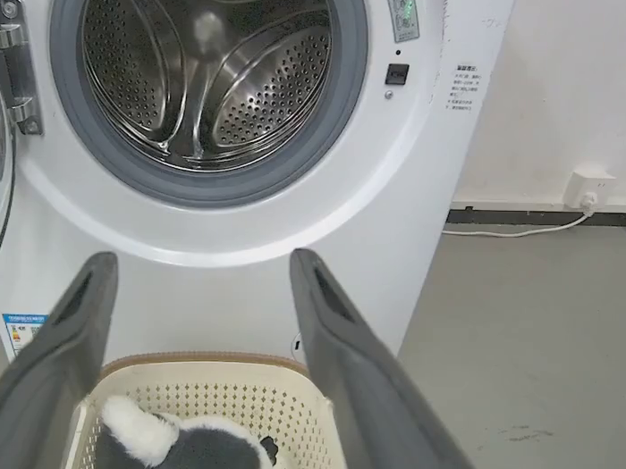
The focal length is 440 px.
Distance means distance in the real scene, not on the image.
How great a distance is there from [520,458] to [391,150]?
484 millimetres

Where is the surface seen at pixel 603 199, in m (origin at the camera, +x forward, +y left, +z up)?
(1.305, -0.746, 0.090)

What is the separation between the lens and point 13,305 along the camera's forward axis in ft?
1.77

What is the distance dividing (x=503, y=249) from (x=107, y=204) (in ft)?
3.28

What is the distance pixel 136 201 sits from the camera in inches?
20.37

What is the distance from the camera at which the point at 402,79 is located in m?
0.51

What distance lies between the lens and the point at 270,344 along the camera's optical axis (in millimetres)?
657

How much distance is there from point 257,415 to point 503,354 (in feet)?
1.65

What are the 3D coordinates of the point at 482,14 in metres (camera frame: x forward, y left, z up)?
(0.472, -0.164, 0.218)

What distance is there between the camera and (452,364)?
0.83 metres

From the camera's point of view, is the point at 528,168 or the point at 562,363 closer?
the point at 562,363

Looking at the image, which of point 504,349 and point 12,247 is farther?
point 504,349

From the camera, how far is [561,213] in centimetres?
132.1

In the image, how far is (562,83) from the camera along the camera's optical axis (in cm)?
113.8

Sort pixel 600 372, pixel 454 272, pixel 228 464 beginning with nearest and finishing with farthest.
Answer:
pixel 228 464, pixel 600 372, pixel 454 272

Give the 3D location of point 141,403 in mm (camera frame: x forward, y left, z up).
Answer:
(537, 222, -224)

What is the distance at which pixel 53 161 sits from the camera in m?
0.47

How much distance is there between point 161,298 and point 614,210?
1.29m

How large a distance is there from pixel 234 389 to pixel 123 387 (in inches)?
5.66

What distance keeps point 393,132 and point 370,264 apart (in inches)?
6.90

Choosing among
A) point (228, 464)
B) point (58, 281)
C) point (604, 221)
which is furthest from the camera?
point (604, 221)

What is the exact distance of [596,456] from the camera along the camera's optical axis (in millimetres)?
708

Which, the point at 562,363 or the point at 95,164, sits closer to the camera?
the point at 95,164
